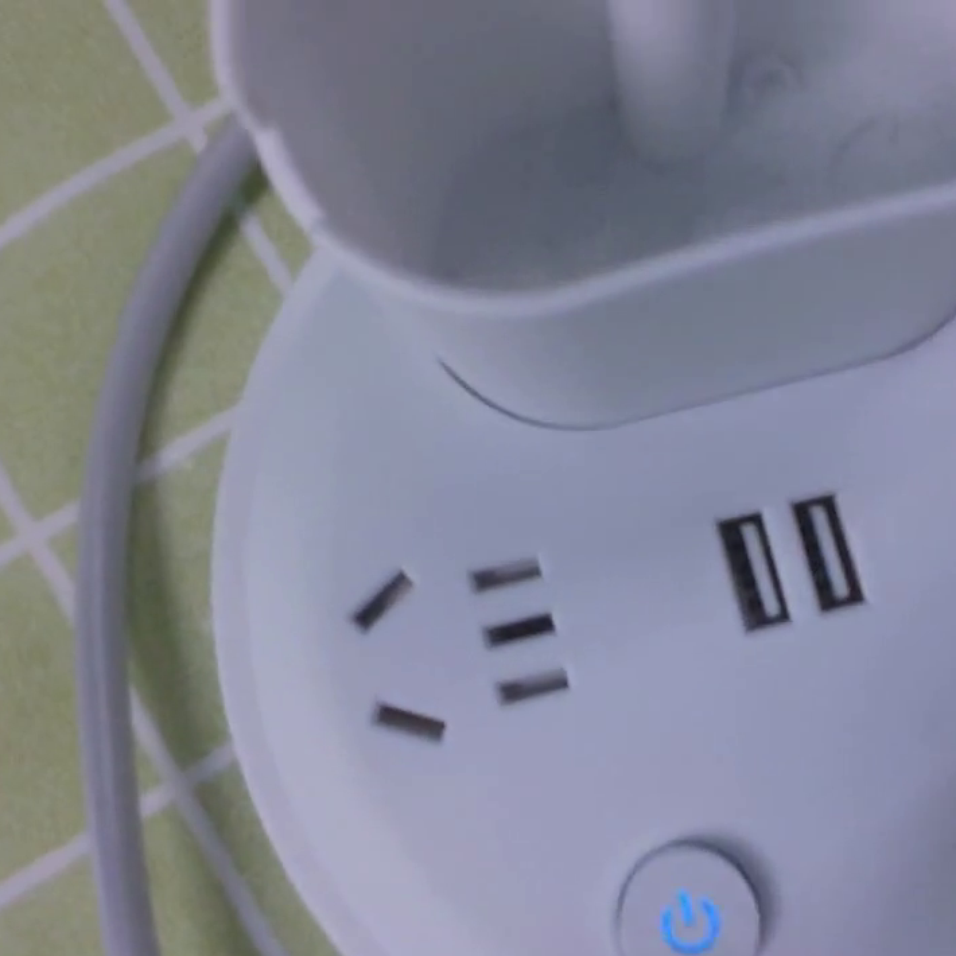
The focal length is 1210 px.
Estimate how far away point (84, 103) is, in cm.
17.1
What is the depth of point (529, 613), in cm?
13.4
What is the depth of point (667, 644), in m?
0.133
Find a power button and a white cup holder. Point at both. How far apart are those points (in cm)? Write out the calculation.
Power button: pixel (687, 927), depth ≈ 12.8 cm
White cup holder: pixel (622, 287), depth ≈ 8.1 cm
Difference across the image ≈ 5.9 cm
Depth difference = 12.8 − 8.1 = 4.7 cm
Distance = √(difference across the image² + depth difference²) = √(5.9² + 4.7²) = 7.5 cm
